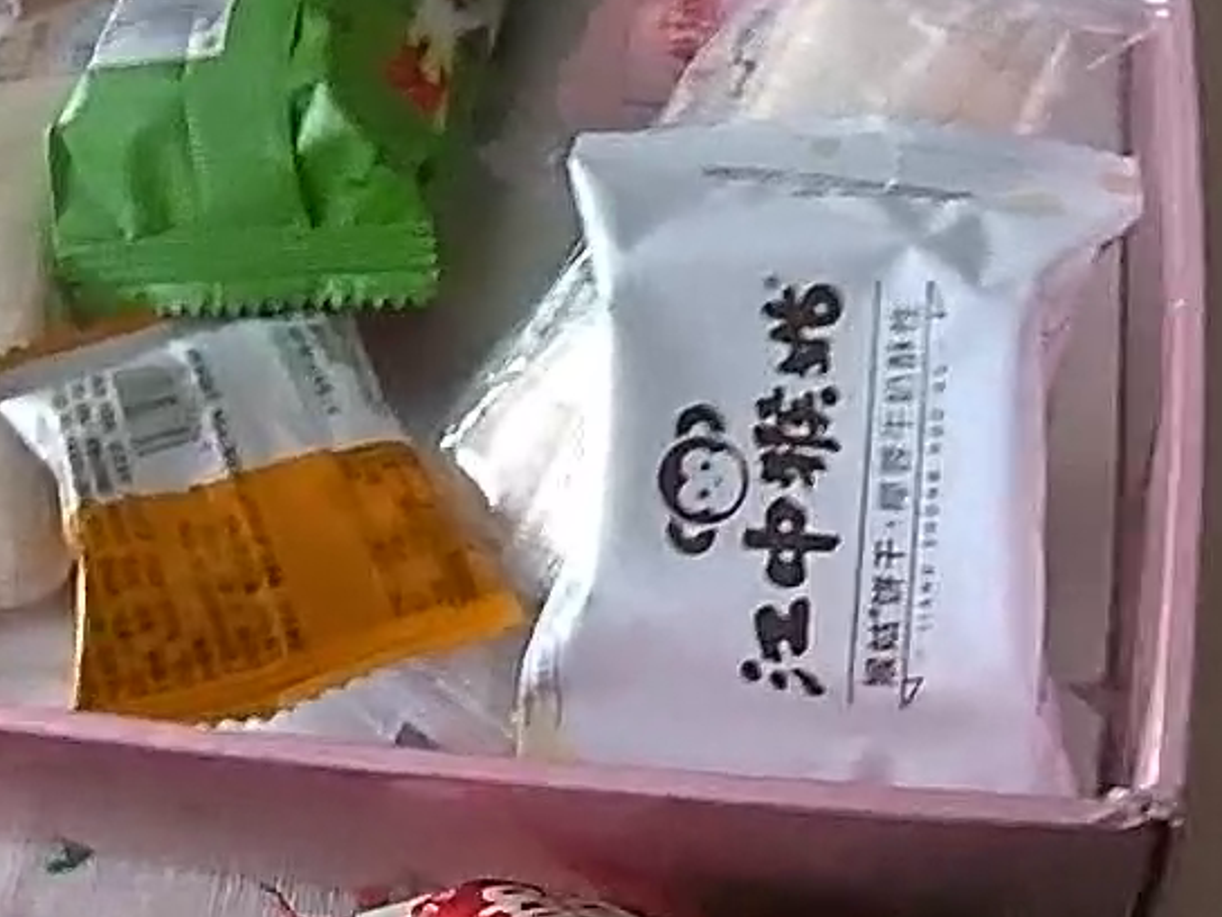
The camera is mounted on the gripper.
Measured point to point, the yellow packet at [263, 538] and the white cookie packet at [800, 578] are 6.1 centimetres apart.
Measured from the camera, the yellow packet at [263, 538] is 18.5 centimetres away.
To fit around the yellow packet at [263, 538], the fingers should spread 4.2 centimetres.
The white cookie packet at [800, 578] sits 16.8 centimetres from the camera.
